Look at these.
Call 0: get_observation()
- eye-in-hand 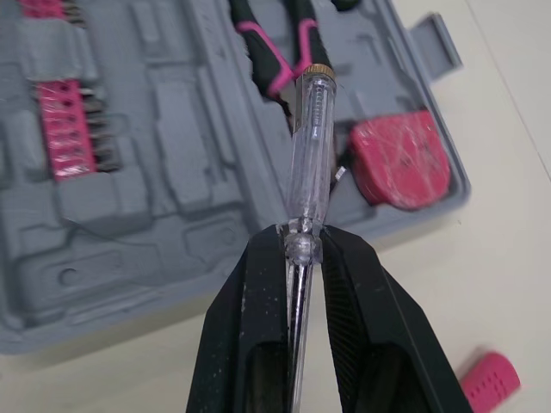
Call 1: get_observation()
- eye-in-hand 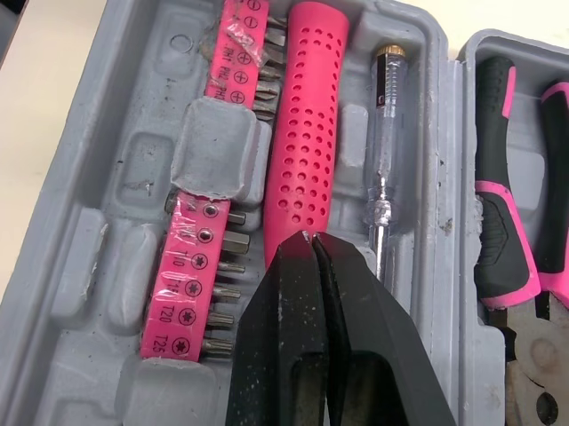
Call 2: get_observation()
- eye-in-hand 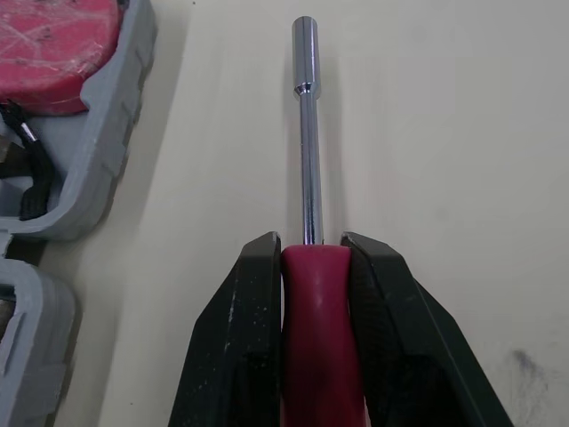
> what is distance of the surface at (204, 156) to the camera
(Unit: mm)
Close to 133mm.
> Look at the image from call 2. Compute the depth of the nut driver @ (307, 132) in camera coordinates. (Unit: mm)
Roughly 113mm from the viewpoint.
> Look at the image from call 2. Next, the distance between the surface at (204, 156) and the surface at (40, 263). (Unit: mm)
Somewhere around 68mm.
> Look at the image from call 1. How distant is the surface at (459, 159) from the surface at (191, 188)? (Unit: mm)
About 93mm apart.
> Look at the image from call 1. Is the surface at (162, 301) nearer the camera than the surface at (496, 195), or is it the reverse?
The surface at (162, 301) is in front.
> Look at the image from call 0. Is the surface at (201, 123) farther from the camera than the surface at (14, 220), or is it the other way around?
The surface at (201, 123) is the more distant one.
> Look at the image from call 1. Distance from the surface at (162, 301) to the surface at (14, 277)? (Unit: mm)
I'd say 37mm.
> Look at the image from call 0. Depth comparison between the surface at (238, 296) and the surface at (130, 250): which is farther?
The surface at (130, 250).
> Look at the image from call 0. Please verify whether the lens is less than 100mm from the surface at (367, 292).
Yes
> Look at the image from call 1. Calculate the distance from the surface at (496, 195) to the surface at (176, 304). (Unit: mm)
Roughly 113mm in a straight line.
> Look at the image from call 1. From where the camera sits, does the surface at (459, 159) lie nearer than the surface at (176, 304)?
No
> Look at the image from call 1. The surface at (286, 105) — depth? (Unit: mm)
The depth is 116mm.
